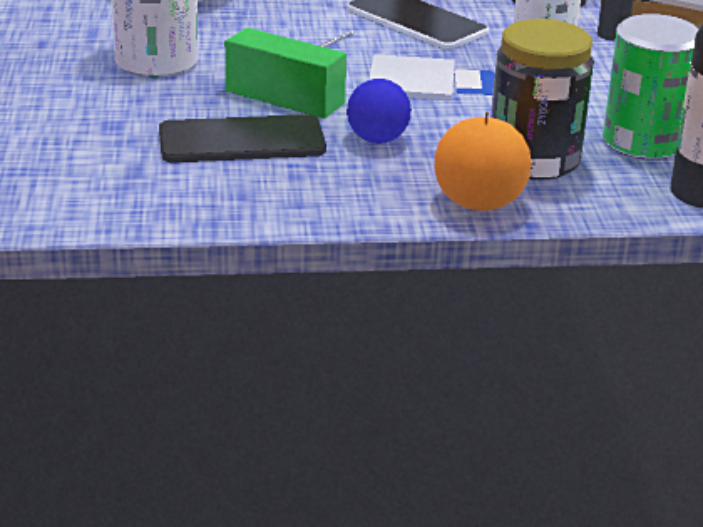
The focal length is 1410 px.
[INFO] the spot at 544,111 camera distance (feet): 3.8
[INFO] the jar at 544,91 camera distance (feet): 3.7
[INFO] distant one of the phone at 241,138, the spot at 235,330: spot at 235,330
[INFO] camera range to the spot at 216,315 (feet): 7.3
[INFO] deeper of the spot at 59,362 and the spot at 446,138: spot at 59,362
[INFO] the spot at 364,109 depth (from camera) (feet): 4.0
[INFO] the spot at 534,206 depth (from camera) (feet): 3.8
